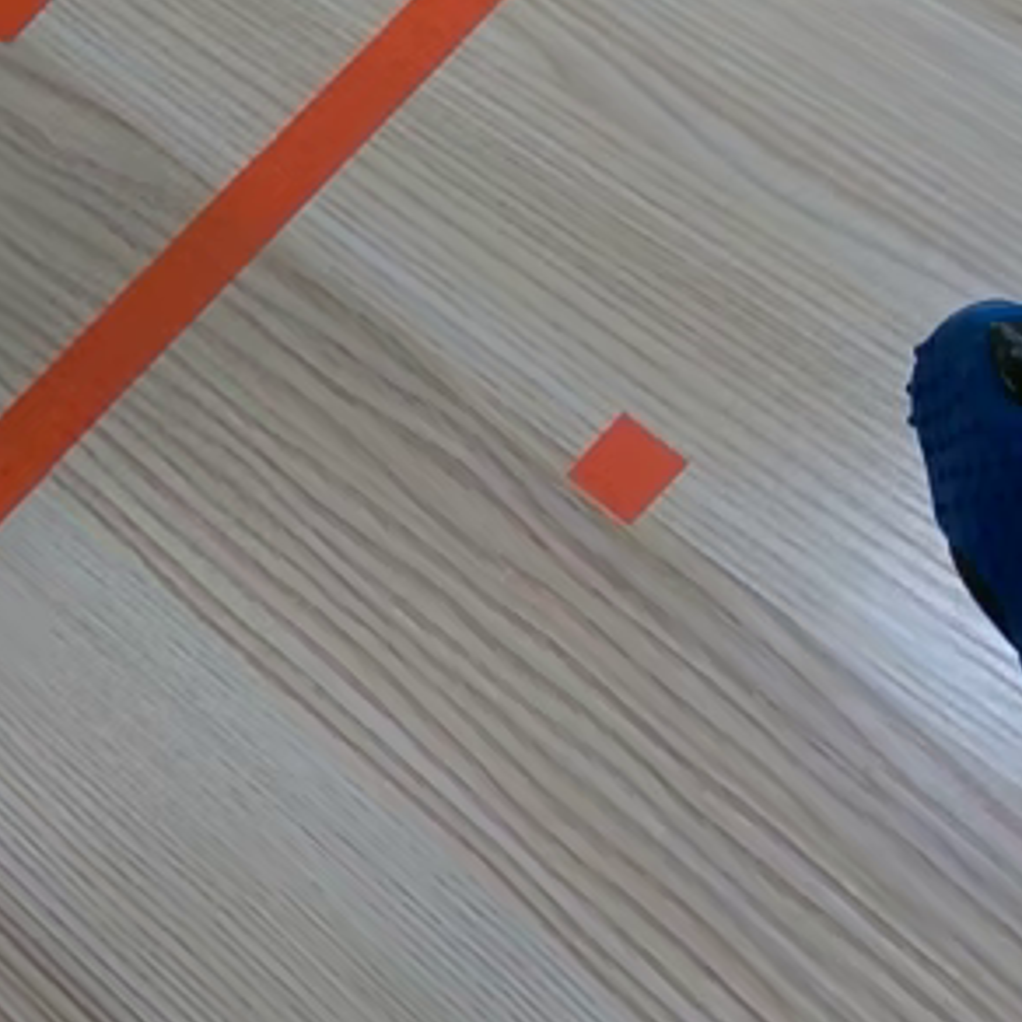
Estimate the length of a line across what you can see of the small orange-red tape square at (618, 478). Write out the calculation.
Actual span ≈ 2.0 cm
Opposite edges: (597, 503), (655, 438)
Span in pixels = √((655 - 597)² + (503 - 438)²) = 87 px
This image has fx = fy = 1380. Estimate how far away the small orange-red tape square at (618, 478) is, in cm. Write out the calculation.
Distance = focal length · actual span / span in pixels = 1380 · 2.0 / 87 = 31.7 cm
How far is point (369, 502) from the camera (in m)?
0.319
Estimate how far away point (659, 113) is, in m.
0.354
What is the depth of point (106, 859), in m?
0.291
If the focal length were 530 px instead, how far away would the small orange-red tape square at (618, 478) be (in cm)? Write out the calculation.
Distance = focal length · actual span / span in pixels = 530 · 2.0 / 87 = 12.2 cm
